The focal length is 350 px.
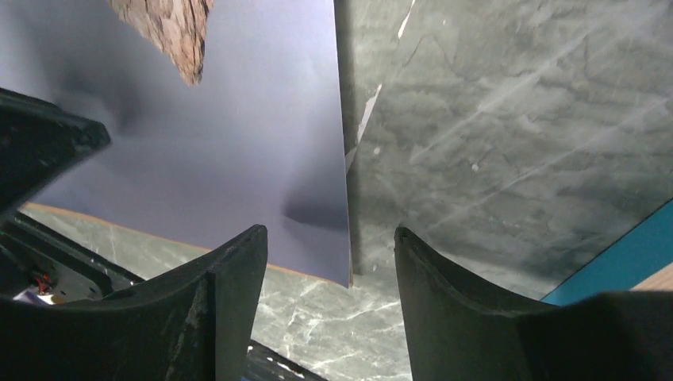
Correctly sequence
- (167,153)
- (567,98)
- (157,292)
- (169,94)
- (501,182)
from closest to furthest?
1. (157,292)
2. (567,98)
3. (501,182)
4. (169,94)
5. (167,153)

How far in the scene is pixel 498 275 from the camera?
146 mm

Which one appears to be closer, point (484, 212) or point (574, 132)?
point (574, 132)

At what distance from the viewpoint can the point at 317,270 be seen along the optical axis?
182 mm

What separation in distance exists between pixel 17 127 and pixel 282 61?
4.28 inches

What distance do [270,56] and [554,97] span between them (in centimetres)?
9.4

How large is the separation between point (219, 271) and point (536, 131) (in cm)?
10.5

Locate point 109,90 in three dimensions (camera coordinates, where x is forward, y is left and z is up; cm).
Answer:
(16.2, 11.0, 4.7)

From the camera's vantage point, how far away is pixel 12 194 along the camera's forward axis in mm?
137

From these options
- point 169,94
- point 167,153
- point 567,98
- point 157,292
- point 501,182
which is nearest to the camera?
point 157,292

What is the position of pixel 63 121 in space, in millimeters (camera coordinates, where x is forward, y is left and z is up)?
(147, 120, 29)

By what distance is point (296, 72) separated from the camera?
4.82 inches

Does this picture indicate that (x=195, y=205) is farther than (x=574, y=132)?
Yes

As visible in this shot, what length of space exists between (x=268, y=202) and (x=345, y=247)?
0.04 meters

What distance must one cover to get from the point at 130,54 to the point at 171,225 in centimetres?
10.1

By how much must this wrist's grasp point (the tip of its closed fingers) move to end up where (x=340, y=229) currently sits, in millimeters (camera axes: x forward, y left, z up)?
(10, -4, 0)

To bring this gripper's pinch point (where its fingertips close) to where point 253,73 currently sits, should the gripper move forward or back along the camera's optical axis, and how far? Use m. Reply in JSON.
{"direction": "back", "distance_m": 0.020}

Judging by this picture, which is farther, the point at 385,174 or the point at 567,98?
the point at 385,174

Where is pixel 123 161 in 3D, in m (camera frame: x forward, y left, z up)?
(0.188, 0.120, 0.015)

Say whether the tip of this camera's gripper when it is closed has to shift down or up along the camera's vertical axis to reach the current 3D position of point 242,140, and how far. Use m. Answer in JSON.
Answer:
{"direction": "up", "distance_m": 0.040}

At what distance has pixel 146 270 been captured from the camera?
0.26 meters

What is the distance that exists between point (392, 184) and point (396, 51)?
5.1 cm

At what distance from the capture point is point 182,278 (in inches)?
3.38

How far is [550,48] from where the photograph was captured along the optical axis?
3.79 inches

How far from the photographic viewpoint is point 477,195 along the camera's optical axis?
5.08 inches

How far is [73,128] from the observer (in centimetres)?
15.1

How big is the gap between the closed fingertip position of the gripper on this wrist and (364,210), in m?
0.02
